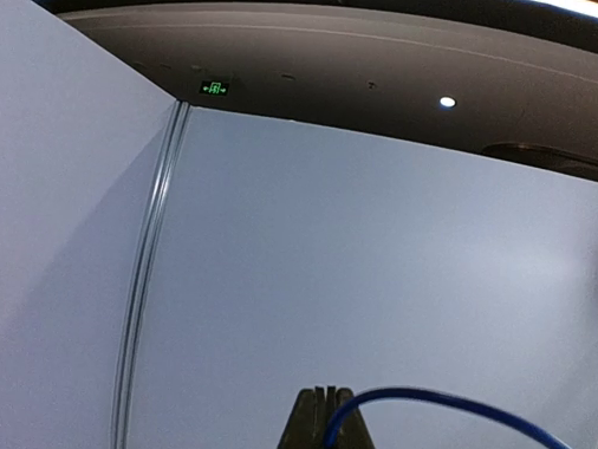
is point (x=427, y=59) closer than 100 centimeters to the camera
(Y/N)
N

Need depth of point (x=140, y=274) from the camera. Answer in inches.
33.4 inches

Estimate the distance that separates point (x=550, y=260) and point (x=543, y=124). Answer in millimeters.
2682 millimeters

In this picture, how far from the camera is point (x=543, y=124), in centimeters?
271.5 centimeters

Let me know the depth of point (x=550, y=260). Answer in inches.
25.1 inches

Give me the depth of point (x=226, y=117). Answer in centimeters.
84.2 centimeters

